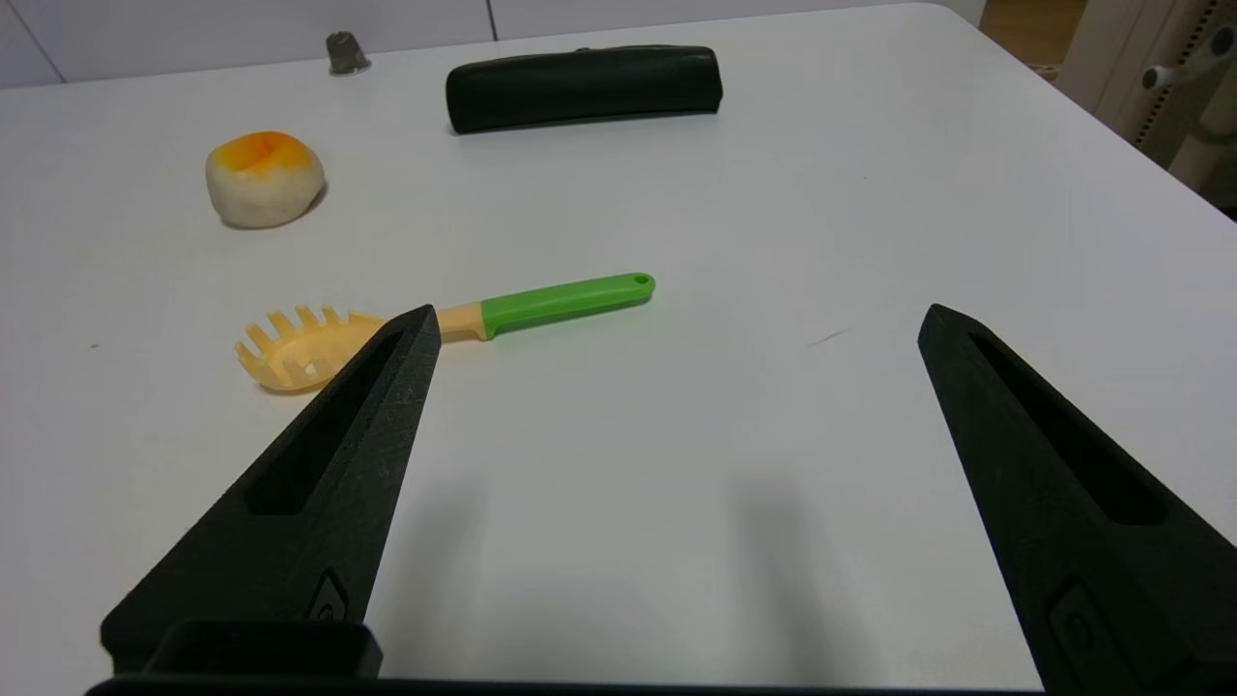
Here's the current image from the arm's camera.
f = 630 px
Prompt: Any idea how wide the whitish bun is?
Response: 6.6 cm

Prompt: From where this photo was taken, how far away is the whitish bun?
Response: 37.0 cm

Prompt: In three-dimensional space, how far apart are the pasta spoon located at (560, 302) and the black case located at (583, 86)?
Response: 21.0 cm

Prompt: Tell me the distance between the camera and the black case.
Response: 43.3 cm

